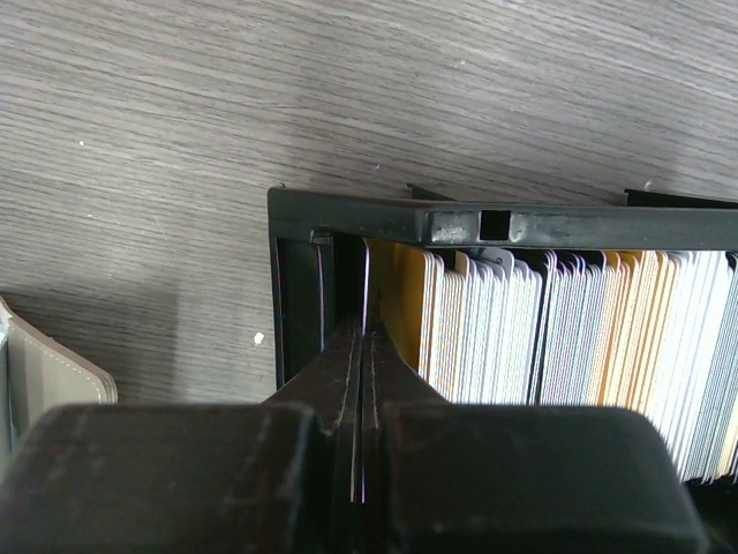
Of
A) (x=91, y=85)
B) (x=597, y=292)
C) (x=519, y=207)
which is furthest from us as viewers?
(x=91, y=85)

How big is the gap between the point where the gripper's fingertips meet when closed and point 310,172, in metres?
0.064

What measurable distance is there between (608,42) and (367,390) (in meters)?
0.164

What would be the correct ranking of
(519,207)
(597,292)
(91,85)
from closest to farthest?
1. (519,207)
2. (597,292)
3. (91,85)

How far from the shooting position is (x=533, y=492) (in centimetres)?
3.1

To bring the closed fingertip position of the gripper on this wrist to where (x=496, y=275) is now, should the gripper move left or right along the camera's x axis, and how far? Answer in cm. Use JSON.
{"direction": "right", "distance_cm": 3.9}

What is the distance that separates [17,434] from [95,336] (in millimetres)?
49

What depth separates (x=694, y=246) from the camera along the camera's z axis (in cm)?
11.1

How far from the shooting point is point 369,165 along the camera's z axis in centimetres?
17.1

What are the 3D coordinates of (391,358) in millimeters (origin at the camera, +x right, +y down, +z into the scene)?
(5, 19, 107)

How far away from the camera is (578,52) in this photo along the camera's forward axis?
0.168 meters

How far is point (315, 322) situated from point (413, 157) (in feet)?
0.253

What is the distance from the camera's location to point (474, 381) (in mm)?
138

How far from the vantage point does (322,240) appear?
12.5cm

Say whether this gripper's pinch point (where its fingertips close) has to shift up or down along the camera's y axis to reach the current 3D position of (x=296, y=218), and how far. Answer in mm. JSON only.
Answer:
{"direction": "up", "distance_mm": 34}

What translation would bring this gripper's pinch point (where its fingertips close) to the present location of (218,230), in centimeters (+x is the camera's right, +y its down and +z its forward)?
(-5.5, -3.6, 2.2)

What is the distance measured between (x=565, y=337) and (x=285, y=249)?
0.089m

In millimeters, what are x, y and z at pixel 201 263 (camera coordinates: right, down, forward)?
(-66, -5, 174)

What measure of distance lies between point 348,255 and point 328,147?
0.179ft

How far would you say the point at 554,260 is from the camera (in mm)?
132

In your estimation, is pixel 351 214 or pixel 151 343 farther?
pixel 151 343

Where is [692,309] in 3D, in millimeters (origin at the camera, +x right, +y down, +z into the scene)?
(100, 10, 139)

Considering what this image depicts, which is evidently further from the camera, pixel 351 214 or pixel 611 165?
pixel 611 165

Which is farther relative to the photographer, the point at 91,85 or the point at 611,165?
the point at 611,165

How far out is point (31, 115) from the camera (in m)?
0.155

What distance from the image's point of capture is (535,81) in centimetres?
17.0

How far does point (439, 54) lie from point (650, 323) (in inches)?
4.58
